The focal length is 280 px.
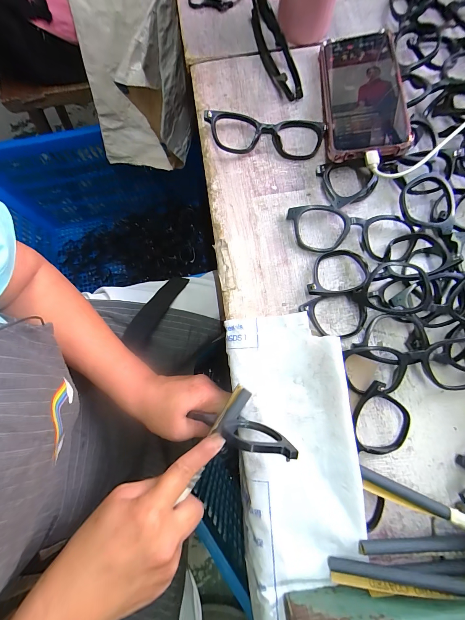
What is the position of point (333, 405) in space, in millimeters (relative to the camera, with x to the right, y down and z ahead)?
(90, 85, 247)

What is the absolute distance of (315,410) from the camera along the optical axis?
25.6 centimetres

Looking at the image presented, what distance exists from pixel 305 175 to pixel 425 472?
0.32 meters

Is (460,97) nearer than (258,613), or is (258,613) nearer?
(258,613)

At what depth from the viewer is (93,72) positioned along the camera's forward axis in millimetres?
593

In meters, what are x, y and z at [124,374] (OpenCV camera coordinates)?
(-0.112, 0.066, 0.289)

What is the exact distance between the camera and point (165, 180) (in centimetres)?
87.8

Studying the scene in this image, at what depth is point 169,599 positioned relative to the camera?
402 mm

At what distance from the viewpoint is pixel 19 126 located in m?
1.15

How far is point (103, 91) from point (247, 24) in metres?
0.43

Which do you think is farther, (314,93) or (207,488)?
(207,488)

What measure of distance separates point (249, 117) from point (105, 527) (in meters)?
0.41

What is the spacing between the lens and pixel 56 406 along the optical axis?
0.21 metres

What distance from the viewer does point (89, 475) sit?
1.053 ft

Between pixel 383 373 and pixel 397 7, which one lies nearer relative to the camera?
pixel 383 373

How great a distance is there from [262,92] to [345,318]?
11.06 inches

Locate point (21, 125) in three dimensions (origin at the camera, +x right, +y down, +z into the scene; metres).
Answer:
(-0.862, -0.754, 1.143)

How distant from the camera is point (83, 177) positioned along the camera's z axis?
0.86 meters

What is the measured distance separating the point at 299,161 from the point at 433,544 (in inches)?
15.09

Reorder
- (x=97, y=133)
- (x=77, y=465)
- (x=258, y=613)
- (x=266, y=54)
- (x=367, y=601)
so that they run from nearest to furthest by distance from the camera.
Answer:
1. (x=367, y=601)
2. (x=258, y=613)
3. (x=77, y=465)
4. (x=266, y=54)
5. (x=97, y=133)

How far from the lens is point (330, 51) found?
12.94 inches

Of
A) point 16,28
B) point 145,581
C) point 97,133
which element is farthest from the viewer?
point 97,133

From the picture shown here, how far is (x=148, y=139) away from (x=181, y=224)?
330 mm
